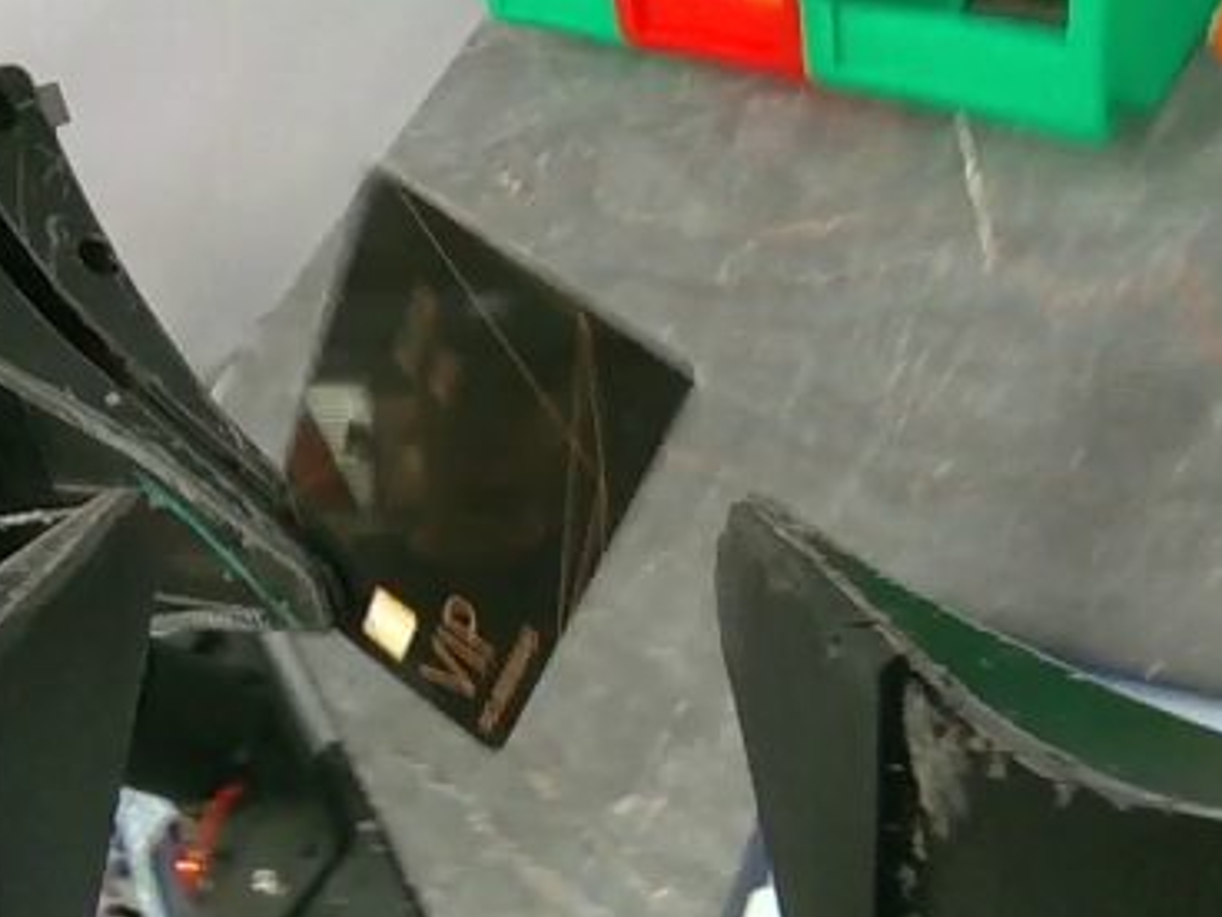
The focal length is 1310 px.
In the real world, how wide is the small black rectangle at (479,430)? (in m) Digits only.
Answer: 0.053
